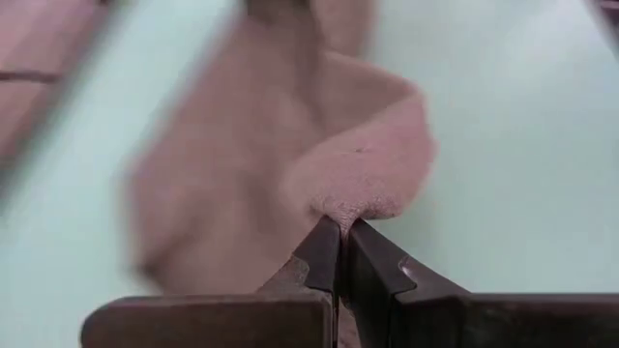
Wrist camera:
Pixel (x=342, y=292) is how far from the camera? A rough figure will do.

4 in

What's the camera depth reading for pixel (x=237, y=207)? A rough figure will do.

12 in

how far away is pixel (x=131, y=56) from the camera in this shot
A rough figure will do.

17 in

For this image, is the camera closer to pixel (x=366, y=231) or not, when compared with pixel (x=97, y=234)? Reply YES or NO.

YES

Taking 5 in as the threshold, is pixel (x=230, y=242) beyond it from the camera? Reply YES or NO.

YES

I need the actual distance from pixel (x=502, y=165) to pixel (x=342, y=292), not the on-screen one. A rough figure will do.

12 in

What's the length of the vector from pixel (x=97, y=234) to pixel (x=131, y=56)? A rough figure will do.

10 in

